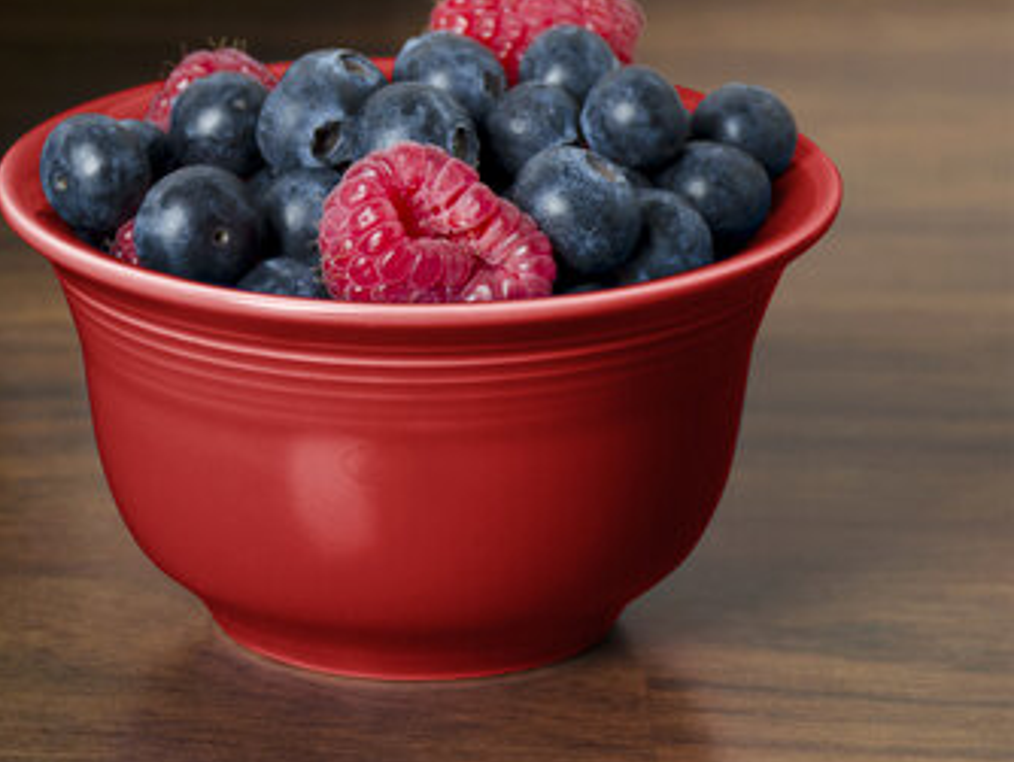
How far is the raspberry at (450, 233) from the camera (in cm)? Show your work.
Edges: (316, 240), (549, 240)
Actual span ≈ 2.7 cm
Span in the image = 549 − 316 = 233 px
Focal length ≈ 6590 px
Distance from the camera = focal length × actual span / span in the image = 6590 × 2.7 / 233 = 76.4 cm
